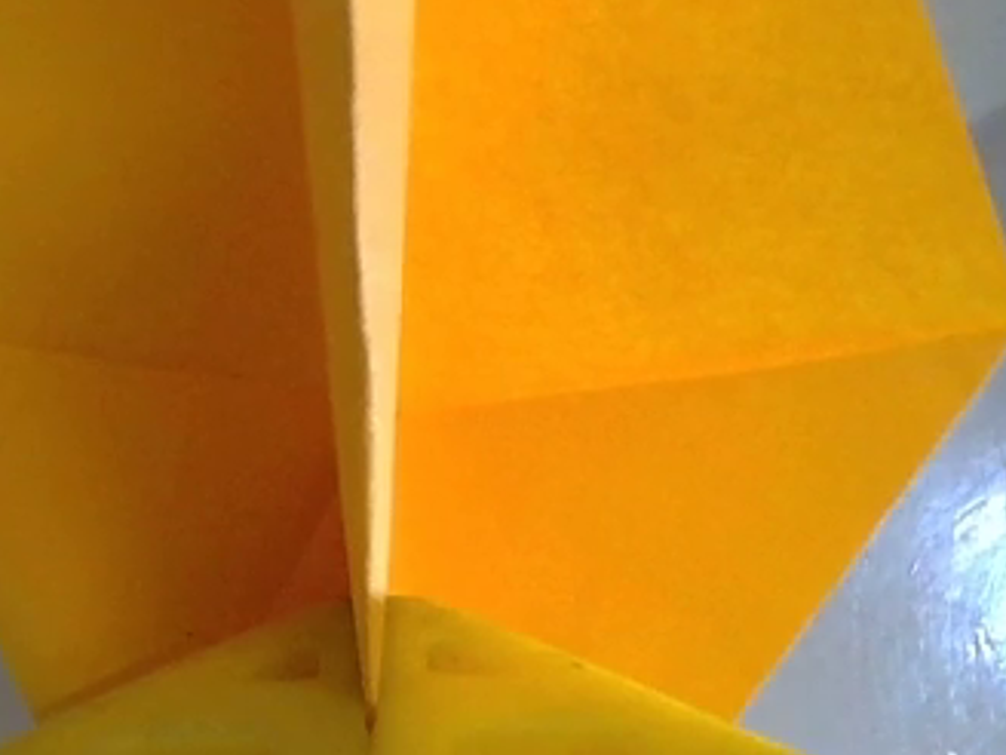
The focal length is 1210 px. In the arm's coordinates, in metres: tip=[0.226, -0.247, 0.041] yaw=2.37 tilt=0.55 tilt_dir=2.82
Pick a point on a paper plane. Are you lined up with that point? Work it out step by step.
Paper plane: at (630, 93)
Spot straight below the gripper: (242, 526)
Offset right in the picture ≈ 0.024 m
Offset up in the picture ≈ 0.043 m
Picture right, in the arm's axes = (cos(yaw), sin(yaw)) = (cos(2.37), sin(2.37)) = (-0.717, 0.697)
Picture up, in the arm's axes = (-sin(yaw), cos(yaw)) = (-0.697, -0.717)
Move = offset right × picture right + offset up × picture up = 0.024 × (-0.717, 0.697) + 0.043 × (-0.697, -0.717) = (-0.047, -0.014) m
New position = tip + move = (0.226, -0.247) + (-0.047, -0.014) = (0.179, -0.261) m
Distance to move = √((-0.047)² + (-0.014)²) = 0.049 m
Lined up (within 0.02 m)? 0.049 ≥ 0.02, so no
